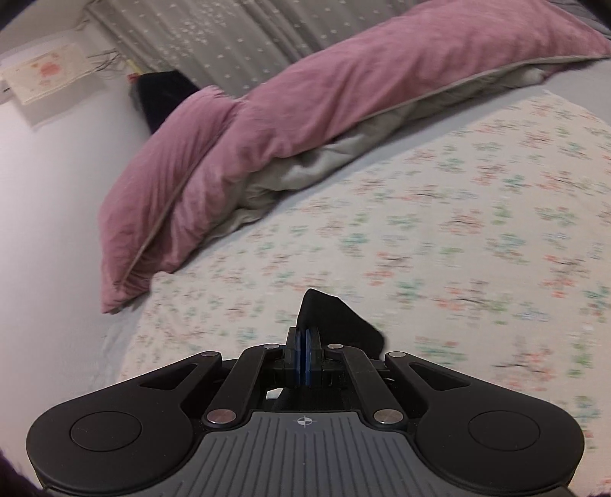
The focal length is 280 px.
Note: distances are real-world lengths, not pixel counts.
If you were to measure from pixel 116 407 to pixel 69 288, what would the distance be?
123.6 centimetres

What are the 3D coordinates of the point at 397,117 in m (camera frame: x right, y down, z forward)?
(0.188, -0.308, 0.515)

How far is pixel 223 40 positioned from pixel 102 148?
3.772 ft

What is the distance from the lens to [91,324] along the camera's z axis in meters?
0.859

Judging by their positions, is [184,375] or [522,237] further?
[522,237]

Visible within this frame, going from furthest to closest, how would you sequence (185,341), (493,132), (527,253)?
(185,341) > (493,132) > (527,253)

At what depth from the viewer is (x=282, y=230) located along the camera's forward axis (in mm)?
555

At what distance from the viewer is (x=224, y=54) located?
1.587m

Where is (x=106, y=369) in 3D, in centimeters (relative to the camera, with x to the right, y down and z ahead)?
(-61.3, 32.0, 66.0)

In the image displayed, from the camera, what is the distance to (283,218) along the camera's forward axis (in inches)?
22.89

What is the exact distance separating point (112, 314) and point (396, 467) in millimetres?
1146

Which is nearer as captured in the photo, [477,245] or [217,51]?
[477,245]

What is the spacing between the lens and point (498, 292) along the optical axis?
22.7 cm

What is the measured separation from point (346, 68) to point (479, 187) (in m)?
0.395

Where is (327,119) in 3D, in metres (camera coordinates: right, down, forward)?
(0.042, -0.299, 0.528)

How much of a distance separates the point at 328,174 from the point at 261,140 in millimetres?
161

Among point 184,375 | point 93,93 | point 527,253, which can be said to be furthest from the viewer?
point 93,93

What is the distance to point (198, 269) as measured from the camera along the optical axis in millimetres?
675

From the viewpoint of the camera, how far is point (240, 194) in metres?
0.647

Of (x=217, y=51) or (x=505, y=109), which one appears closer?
(x=505, y=109)

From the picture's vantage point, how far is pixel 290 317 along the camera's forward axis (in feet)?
1.253

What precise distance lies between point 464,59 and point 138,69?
240.0 centimetres

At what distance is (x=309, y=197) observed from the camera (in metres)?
0.571
